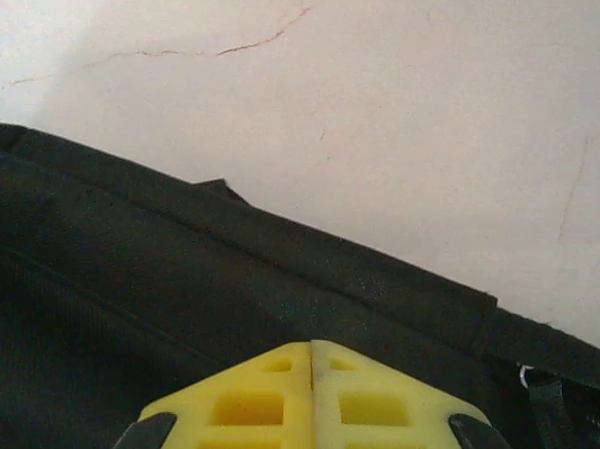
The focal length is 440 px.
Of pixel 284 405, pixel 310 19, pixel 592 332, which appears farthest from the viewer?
pixel 310 19

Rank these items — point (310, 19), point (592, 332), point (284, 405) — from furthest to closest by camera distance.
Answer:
point (310, 19) → point (592, 332) → point (284, 405)

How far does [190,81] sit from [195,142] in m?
0.039

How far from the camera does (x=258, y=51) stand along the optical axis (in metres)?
0.247

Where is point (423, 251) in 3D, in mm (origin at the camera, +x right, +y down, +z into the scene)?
(58, 12, 205)

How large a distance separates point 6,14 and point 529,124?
340 millimetres

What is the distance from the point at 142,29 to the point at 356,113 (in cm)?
14.9

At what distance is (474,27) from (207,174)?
0.528ft

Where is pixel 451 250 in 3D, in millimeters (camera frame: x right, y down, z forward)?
(70, 12, 203)

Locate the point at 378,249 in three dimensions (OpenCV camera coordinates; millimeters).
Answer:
(37, 12, 209)

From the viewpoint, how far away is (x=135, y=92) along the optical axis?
0.257 metres

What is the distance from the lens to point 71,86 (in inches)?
10.59

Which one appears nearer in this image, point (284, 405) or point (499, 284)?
point (284, 405)

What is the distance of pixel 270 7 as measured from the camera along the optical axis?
0.252 metres

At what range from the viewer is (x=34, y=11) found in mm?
293

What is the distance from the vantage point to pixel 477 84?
218 millimetres

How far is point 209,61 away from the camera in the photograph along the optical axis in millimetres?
252

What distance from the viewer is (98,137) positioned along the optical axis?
0.255 m

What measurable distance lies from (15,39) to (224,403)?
321mm

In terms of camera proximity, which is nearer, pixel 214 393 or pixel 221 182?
pixel 214 393

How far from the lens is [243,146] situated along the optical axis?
0.235 meters

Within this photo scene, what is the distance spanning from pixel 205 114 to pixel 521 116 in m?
0.164

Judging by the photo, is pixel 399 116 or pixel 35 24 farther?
pixel 35 24
